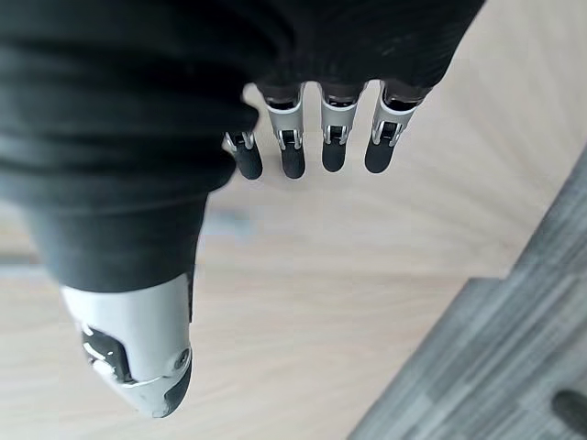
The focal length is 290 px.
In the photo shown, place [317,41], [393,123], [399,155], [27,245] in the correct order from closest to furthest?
[317,41] → [393,123] → [27,245] → [399,155]

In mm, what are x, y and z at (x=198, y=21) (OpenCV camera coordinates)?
(-14, -38, 52)

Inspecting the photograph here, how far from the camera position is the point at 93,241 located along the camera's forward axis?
0.065 metres

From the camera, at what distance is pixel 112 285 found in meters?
0.070

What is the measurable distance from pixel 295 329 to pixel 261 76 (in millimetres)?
308

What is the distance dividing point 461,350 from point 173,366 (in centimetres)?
71.6

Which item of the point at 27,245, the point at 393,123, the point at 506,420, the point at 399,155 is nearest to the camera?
the point at 393,123

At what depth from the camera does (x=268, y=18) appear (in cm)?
5.9

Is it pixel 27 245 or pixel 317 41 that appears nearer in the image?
pixel 317 41

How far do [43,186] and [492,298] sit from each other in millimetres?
731

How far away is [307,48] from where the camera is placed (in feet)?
0.224

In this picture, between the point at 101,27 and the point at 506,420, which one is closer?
the point at 101,27

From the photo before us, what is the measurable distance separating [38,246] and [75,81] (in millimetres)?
42

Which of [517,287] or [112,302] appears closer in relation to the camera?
[112,302]

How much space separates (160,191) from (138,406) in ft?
0.219

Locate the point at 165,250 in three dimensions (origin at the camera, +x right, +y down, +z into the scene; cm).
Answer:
(-2.8, 0.4, 7.2)

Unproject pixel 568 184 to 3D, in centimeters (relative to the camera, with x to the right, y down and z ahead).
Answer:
(52.3, -8.9, 52.1)

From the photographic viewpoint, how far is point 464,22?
0.073 m

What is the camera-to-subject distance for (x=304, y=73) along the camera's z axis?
0.076m

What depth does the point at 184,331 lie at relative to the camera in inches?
3.37

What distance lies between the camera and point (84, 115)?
0.050m

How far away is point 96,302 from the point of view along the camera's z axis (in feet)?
0.232

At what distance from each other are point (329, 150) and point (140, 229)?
0.471 ft
